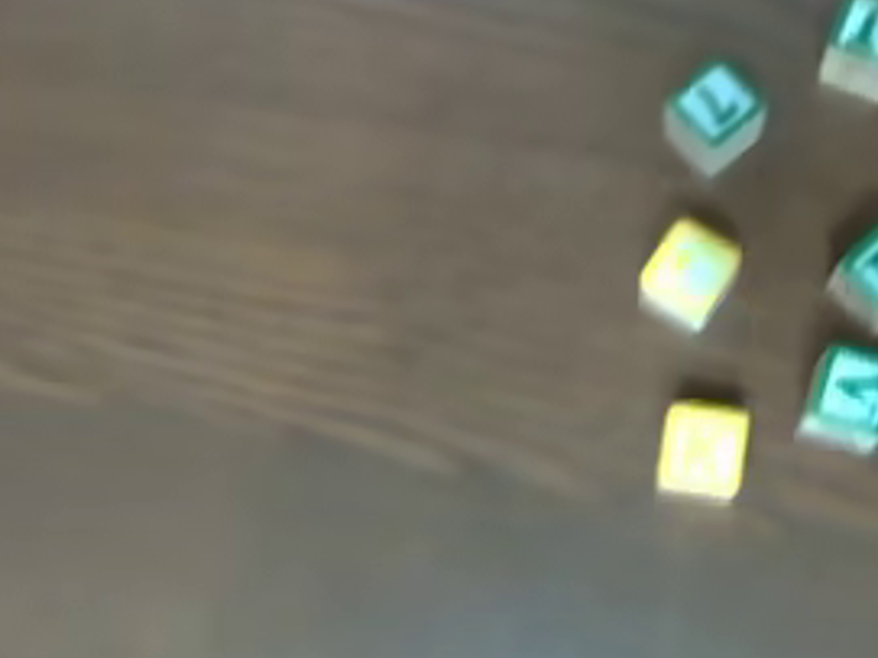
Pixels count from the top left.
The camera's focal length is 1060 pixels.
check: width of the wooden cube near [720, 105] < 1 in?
nope
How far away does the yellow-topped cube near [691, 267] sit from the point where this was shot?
Depth: 16.3 in.
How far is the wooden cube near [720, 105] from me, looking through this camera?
Maybe 16.8 in.
